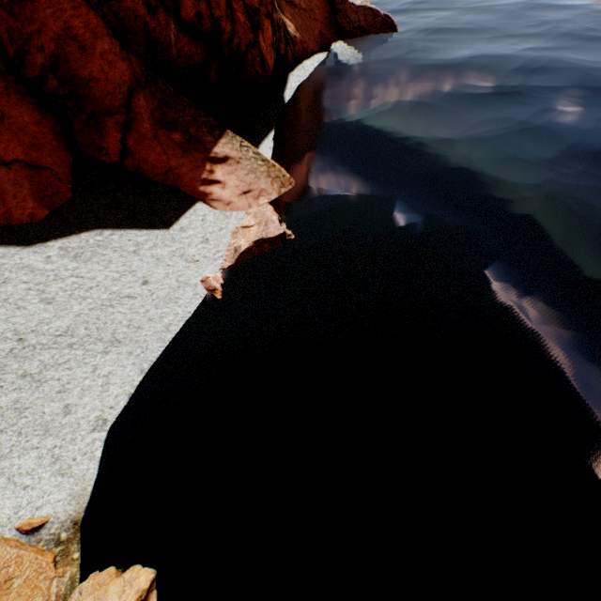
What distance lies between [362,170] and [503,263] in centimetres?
664

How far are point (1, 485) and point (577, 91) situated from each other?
89.4 feet

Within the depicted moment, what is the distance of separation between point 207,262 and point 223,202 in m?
2.78

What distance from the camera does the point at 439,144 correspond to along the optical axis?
532 inches

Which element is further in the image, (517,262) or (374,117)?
(374,117)

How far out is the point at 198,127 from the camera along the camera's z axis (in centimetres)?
1167

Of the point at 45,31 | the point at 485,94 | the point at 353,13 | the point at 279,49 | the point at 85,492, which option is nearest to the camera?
the point at 85,492

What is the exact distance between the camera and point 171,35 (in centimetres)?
1359

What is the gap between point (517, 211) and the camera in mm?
10469

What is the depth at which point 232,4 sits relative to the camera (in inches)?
586

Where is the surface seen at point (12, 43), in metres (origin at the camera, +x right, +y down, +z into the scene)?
(-9.18, -8.19, 9.59)

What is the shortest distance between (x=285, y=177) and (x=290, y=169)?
1.10m

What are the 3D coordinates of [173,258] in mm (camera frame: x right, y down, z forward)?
(-4003, -1315, 9453)

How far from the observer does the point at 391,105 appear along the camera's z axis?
16.2m

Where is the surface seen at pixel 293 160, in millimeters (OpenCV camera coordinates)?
(-315, -6281, 13445)

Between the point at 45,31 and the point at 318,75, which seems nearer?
the point at 45,31

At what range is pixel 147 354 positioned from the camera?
7.86 meters

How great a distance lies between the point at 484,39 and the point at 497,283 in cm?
2418

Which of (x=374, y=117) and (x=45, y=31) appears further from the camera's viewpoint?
(x=374, y=117)

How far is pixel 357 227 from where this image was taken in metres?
10.5

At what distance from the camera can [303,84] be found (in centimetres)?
1888

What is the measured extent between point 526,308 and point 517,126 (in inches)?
438

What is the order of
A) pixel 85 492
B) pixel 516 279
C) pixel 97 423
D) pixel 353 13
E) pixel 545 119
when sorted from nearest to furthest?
1. pixel 85 492
2. pixel 97 423
3. pixel 516 279
4. pixel 545 119
5. pixel 353 13
